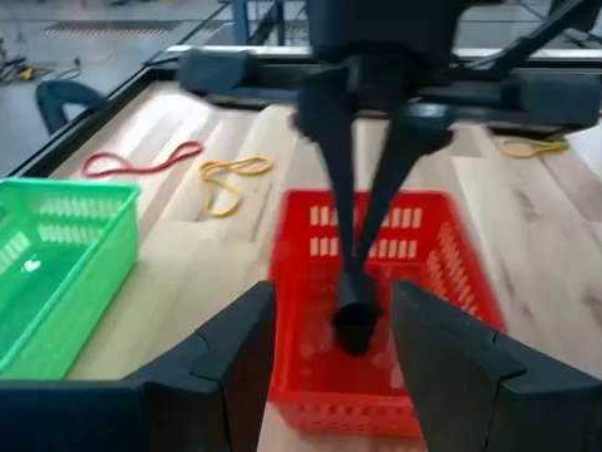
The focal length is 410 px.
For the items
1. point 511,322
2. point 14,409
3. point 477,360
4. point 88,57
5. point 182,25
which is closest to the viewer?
point 14,409

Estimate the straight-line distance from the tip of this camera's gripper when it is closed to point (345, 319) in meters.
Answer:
0.120

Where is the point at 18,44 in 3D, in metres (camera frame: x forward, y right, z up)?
(3.901, -2.734, 1.751)

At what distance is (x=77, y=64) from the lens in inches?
137.18

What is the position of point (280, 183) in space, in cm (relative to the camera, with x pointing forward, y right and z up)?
(38.9, -2.0, 4.0)

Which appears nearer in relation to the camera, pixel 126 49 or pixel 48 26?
pixel 126 49

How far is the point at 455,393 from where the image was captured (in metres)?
0.071

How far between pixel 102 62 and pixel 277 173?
148.94 inches

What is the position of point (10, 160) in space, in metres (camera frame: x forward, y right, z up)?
(2.250, -1.621, 0.367)

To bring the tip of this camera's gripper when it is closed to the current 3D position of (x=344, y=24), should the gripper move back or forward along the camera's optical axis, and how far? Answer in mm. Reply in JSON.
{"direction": "forward", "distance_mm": 23}

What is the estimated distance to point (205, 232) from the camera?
33.3 centimetres

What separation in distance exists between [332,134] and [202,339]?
131 millimetres

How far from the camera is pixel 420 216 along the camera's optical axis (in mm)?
280

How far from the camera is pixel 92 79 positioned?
10.422 ft

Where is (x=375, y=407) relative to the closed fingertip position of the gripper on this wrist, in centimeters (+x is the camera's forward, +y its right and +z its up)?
(5.4, 2.0, -5.4)

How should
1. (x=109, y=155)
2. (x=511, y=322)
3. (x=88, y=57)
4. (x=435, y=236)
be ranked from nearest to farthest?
(x=511, y=322) < (x=435, y=236) < (x=109, y=155) < (x=88, y=57)

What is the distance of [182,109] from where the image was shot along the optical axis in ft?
1.743

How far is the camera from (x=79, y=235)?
30.8 centimetres

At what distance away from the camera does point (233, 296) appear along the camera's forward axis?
0.279m

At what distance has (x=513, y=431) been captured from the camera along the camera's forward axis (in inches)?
2.18

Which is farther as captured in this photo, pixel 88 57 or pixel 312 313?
pixel 88 57

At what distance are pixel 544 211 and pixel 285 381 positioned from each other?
272mm

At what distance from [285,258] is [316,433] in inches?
3.80

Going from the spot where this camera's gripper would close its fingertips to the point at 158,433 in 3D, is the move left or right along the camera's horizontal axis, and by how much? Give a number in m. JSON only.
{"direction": "left", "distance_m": 0.023}

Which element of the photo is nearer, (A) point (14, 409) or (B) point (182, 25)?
(A) point (14, 409)

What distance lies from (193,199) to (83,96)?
0.247m
